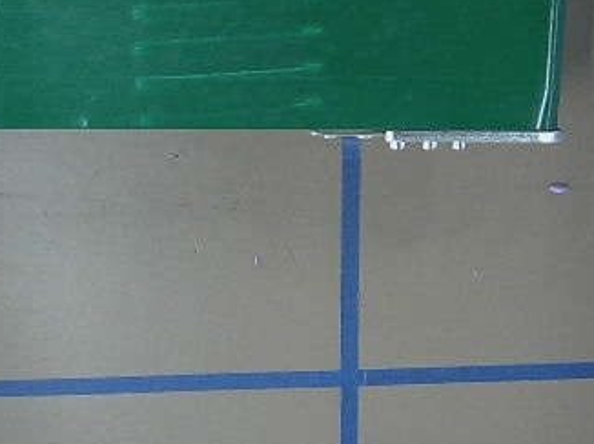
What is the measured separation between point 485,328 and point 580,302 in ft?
0.182

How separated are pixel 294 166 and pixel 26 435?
21.6 centimetres

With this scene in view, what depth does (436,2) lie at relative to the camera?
1.195ft

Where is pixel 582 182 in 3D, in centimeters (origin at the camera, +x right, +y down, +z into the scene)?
(15.6, -2.1, 45.4)

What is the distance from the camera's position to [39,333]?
1.542 ft

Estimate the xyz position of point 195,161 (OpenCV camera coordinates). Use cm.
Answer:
(-5.3, -3.2, 44.7)

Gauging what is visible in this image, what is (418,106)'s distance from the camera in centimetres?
37.4

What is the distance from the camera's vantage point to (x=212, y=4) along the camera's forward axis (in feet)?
1.190

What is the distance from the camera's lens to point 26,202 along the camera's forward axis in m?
0.451

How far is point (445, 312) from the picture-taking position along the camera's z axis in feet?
1.547

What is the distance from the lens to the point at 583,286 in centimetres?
46.9

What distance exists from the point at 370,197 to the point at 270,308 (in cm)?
8.3

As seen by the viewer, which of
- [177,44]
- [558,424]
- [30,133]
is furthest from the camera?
[558,424]

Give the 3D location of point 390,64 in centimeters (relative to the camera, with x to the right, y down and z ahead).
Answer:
(4.2, -7.0, 36.9)

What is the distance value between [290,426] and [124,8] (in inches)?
10.00

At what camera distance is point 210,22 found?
36.4cm

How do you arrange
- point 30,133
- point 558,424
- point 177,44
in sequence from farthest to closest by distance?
1. point 558,424
2. point 30,133
3. point 177,44

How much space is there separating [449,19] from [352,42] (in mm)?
44

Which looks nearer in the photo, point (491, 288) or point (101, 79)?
point (101, 79)

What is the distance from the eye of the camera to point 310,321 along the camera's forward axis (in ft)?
1.547

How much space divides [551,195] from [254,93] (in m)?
0.184

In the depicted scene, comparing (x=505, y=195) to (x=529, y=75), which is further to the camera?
(x=505, y=195)
